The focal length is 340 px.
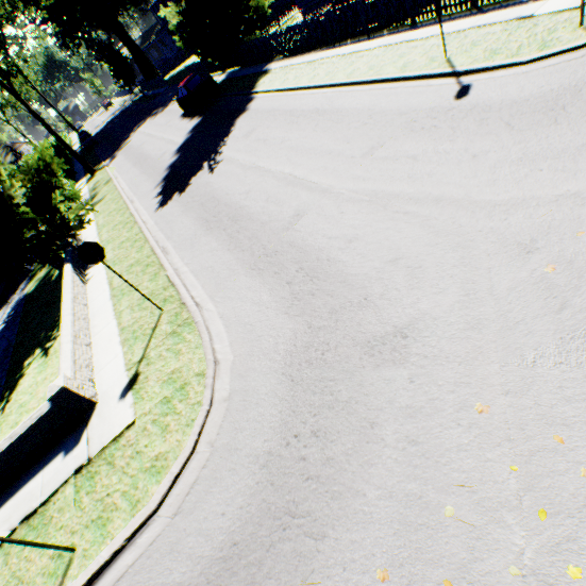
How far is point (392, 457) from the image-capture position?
3853 mm

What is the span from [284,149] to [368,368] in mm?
9132

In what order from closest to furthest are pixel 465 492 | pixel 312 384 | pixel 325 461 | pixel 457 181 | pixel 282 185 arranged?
1. pixel 465 492
2. pixel 325 461
3. pixel 312 384
4. pixel 457 181
5. pixel 282 185

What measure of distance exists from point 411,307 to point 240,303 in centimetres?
362

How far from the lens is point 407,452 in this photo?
381 centimetres

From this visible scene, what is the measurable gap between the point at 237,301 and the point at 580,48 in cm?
859

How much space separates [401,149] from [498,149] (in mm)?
2189

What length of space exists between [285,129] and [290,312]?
913 cm

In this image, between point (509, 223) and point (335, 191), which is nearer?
point (509, 223)

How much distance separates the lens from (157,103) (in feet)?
128

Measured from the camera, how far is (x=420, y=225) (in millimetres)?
6099

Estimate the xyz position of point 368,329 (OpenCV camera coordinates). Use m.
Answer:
(1.16, 0.57, 5.20)

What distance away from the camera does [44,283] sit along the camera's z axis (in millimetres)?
16034

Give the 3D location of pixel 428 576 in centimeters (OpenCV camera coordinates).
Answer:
(126, 265, 304)

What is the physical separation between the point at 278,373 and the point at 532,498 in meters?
3.51

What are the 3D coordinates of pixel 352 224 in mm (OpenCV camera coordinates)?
(1226, -1384, 7111)

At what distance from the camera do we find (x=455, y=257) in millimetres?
5271

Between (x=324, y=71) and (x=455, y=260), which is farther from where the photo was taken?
(x=324, y=71)

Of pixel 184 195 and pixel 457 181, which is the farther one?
pixel 184 195

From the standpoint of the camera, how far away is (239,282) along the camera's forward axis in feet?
25.8

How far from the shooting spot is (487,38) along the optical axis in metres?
9.22

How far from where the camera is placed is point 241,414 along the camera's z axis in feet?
17.5

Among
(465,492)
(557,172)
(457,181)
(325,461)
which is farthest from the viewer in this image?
(457,181)
